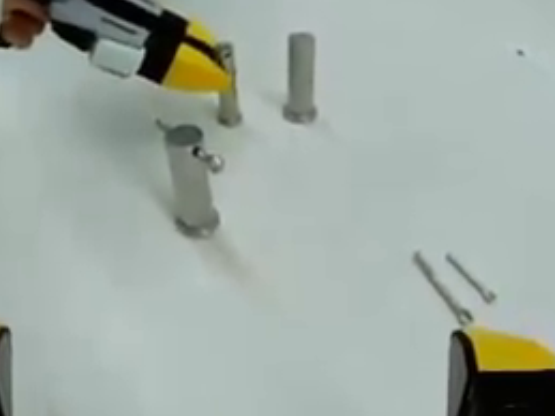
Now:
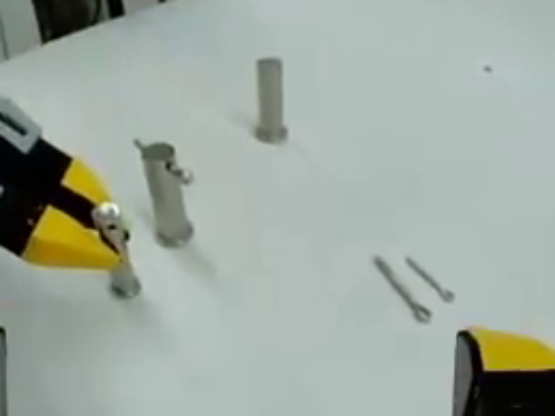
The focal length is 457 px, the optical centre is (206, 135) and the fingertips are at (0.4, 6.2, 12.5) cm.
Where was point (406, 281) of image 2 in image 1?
[446, 281]
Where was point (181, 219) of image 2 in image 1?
[206, 208]
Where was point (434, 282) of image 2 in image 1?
[476, 282]
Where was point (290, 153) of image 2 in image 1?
[319, 134]
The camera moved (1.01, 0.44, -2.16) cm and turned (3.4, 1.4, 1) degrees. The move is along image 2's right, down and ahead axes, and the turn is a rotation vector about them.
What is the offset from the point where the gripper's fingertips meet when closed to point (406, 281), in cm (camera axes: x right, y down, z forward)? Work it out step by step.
Match in image 1: (446, 281)
Lens distortion: too large to triangulate
Estimated depth ≈ 23.1 cm
Right of the camera ≈ 11.3 cm
Down from the camera ≈ 8.3 cm
From the fingertips = (right, down, depth) − fingertips = (11.3, 8.3, 23.1) − (0.4, 6.2, 12.5) = (10.9, 2.1, 10.6) cm
If I closed now, would that point be between the fingertips? no
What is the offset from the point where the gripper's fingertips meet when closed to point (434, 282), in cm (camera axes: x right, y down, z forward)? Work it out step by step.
Match in image 1: (476, 282)
Lens distortion: too large to triangulate
Estimated depth ≈ 22.6 cm
Right of the camera ≈ 12.9 cm
Down from the camera ≈ 8.3 cm
From the fingertips = (right, down, depth) − fingertips = (12.9, 8.3, 22.6) − (0.4, 6.2, 12.5) = (12.5, 2.1, 10.1) cm
If I closed now, would that point be between the fingertips? no
